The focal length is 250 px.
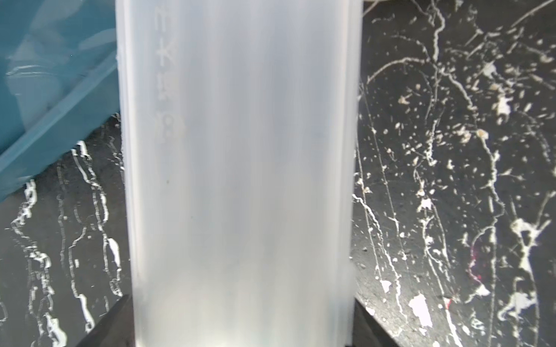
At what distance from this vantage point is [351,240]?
192 mm

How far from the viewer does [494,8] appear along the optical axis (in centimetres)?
16.8

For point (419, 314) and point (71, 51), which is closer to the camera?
point (419, 314)

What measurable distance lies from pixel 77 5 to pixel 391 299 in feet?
1.162

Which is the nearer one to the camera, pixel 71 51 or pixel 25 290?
pixel 71 51

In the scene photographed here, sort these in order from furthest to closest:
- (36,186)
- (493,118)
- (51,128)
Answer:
1. (36,186)
2. (493,118)
3. (51,128)

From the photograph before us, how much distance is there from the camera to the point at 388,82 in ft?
0.588

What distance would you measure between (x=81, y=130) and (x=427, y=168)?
0.259 meters

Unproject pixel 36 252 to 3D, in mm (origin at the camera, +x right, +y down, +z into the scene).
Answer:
(-269, 83, 247)

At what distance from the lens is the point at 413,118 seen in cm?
17.9

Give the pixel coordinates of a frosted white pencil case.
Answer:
(241,129)

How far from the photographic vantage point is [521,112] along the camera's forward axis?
17.1 centimetres

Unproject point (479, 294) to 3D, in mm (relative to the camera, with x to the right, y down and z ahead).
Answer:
(124, 71, 184)

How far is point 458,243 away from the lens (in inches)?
7.20

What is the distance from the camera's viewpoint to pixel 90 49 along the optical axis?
21.0 cm

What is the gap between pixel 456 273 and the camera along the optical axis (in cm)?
18.4

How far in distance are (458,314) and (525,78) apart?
0.461 ft

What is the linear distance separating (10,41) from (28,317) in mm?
291
